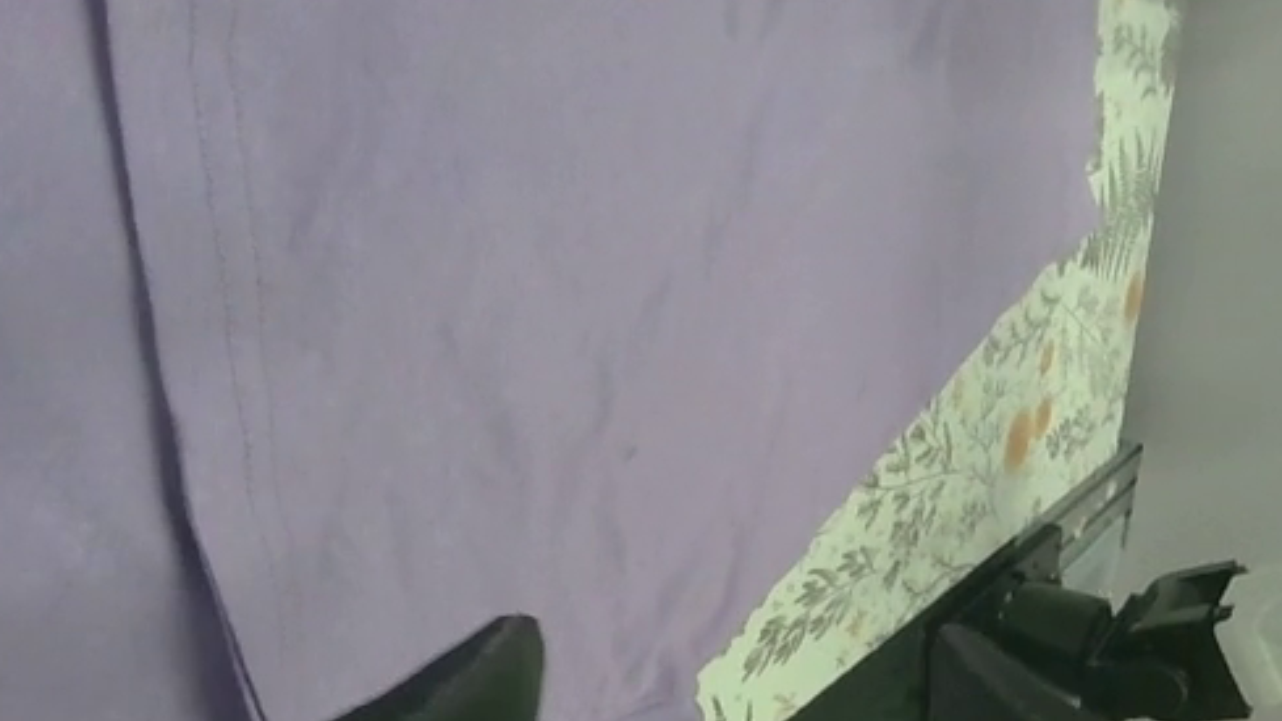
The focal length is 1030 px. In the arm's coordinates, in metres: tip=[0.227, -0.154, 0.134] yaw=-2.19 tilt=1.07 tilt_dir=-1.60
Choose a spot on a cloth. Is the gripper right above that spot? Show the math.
Cloth: at (428, 258)
Spot straight below the gripper: (252, 487)
Error right in the picture ~ 0.049 m
Error up in the picture ~ 0.041 m
Picture right, in the arm's axes = (cos(yaw), sin(yaw)) = (cos(-2.19), sin(-2.19)) = (-0.580, -0.814)
Picture up, in the arm's axes = (-sin(yaw), cos(yaw)) = (0.814, -0.580)
Move = error right * picture right + error up * picture up = 0.049 * (-0.580, -0.814) + 0.041 * (0.814, -0.580) = (0.005, -0.064) m
Target = tip + move = (0.227, -0.154) + (0.005, -0.064) = (0.232, -0.218) m
Length of the move = sqrt(0.005**2 + (-0.064)**2) = 0.064 m
Lined up (within 0.02 m)? 0.064 >= 0.02, so no
